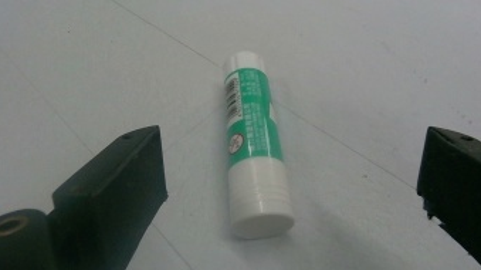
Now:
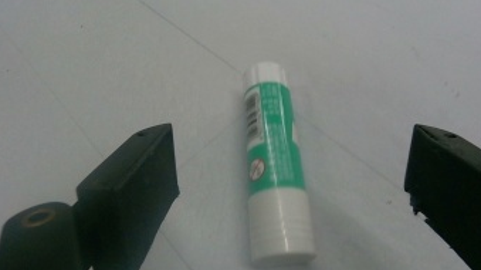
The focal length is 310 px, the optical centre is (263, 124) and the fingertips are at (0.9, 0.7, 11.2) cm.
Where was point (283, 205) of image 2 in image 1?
[259, 172]
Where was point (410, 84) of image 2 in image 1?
[381, 73]
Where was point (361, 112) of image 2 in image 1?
[336, 98]
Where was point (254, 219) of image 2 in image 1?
[232, 187]
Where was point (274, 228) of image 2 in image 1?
[249, 192]
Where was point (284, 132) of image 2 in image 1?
[262, 110]
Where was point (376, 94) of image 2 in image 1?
[350, 82]
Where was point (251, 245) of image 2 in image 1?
[229, 211]
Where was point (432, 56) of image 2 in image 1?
[400, 49]
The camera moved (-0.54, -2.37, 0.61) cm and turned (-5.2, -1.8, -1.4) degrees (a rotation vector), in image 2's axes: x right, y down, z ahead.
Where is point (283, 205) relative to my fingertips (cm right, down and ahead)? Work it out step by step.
In image 1: (259, 172)
Lens distortion: small
Without the rotation = (259, 172) rotated by (5.2, 1.8, 1.4) degrees = (268, 144)
Disparity in y = 144 - 205 = -61 px
Pixels from centre = 144 - 124 = 20 px
Depth = (focal length × move down - pixels from centre × move ahead) / disparity = (310 × (-2.37) - 20 × 0.61) / (-61) = (-734.7 - 12.2) / (-61) = -746.9 / (-61) = 12.2 cm
Right of the camera = (x - centre x) × depth / focal length = (283 - 263) × 12.2 / 310 = 0.8 cm
Down from the camera = (y - centre y) × depth / focal length = (205 - 124) × 12.2 / 310 = 3.2 cm
Offset = (right, down, depth) - fingertips = (0.8, 3.2, 12.2) - (0.9, 0.7, 11.2) = (-0.1, 2.5, 1.0) cm
Is that point where the fingertips would close? no
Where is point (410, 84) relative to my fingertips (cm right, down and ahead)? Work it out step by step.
In image 1: (381, 73)
Lens distortion: small
Without the rotation = (381, 73) rotated by (5.2, 1.8, 1.4) degrees = (396, 46)
Disparity in y = 46 - 84 = -38 px
Pixels from centre = 46 - 124 = -78 px
Depth = (focal length × move down - pixels from centre × move ahead) / disparity = (310 × (-2.37) - (-78) × 0.61) / (-38) = (-734.7 - (-47.58)) / (-38) = -687.12 / (-38) = 18.1 cm
Right of the camera = (x - centre x) × depth / focal length = (410 - 263) × 18.1 / 310 = 8.6 cm
Down from the camera = (y - centre y) × depth / focal length = (84 - 124) × 18.1 / 310 = -2.3 cm
Offset = (right, down, depth) - fingertips = (8.6, -2.3, 18.1) - (0.9, 0.7, 11.2) = (7.7, -3.0, 6.9) cm
Is that point where the fingertips would close? no
